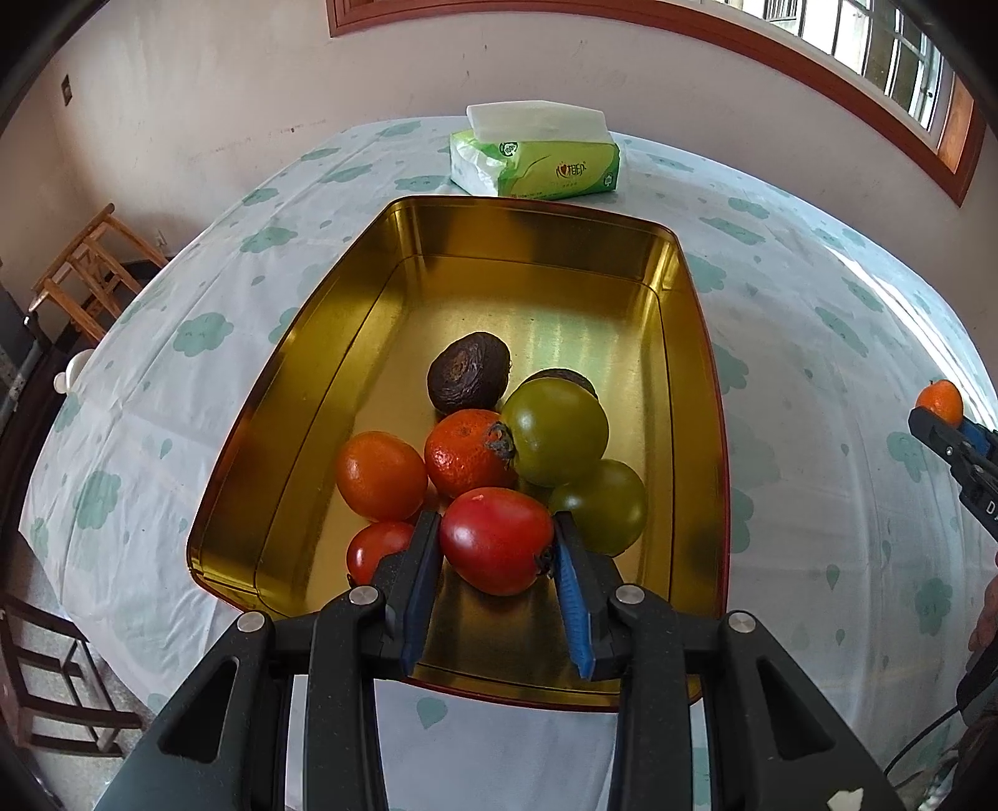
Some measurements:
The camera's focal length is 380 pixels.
Is the red tomato at [493, 530] less than 1.6 centimeters wide from edge to edge?
Answer: No.
Along the camera's axes, how far is it from the green fruit at [608, 502] to the red tomato at [493, 530] in each of left/right, up/down and forward/back?
Answer: 3.8 centimeters left; 0.2 centimeters down; 2.2 centimeters back.
